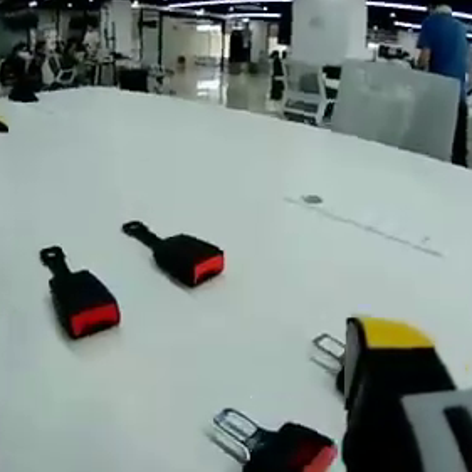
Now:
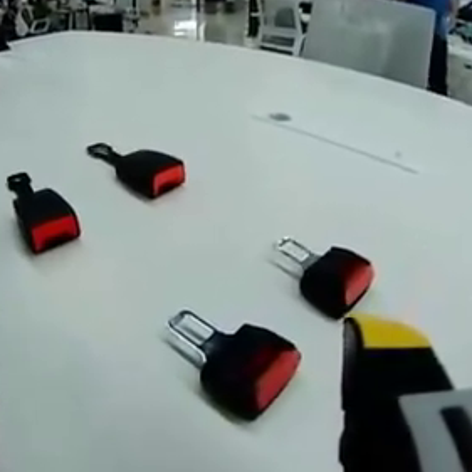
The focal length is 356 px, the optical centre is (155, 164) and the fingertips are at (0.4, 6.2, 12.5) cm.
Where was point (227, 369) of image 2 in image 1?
[268, 463]
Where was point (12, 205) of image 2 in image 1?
[48, 284]
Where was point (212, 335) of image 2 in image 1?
[255, 431]
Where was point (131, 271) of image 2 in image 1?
[173, 361]
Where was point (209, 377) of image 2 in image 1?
[251, 471]
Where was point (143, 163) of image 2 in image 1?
[183, 251]
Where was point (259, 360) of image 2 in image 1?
[300, 455]
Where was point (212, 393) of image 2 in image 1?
out of view
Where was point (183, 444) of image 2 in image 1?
out of view
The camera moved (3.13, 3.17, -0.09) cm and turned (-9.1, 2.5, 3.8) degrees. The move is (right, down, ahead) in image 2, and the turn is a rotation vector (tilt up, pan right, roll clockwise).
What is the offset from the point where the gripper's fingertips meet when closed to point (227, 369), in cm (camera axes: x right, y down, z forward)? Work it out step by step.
Match in image 1: (268, 463)
Lens distortion: too large to triangulate
Estimated depth ≈ 16.7 cm
Right of the camera ≈ 3.8 cm
Down from the camera ≈ 11.1 cm
Offset = (right, down, depth) - fingertips = (3.8, 11.1, 16.7) - (0.4, 6.2, 12.5) = (3.4, 4.9, 4.2) cm
Between the fingers? no
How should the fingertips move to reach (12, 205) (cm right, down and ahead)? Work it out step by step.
Match in image 1: (48, 284)
Lens distortion: too large to triangulate
Estimated depth ≈ 32.7 cm
Right of the camera ≈ -14.0 cm
Down from the camera ≈ 4.0 cm
Offset = (right, down, depth) - fingertips = (-14.0, 4.0, 32.7) - (0.4, 6.2, 12.5) = (-14.4, -2.2, 20.2) cm
Between the fingers? no
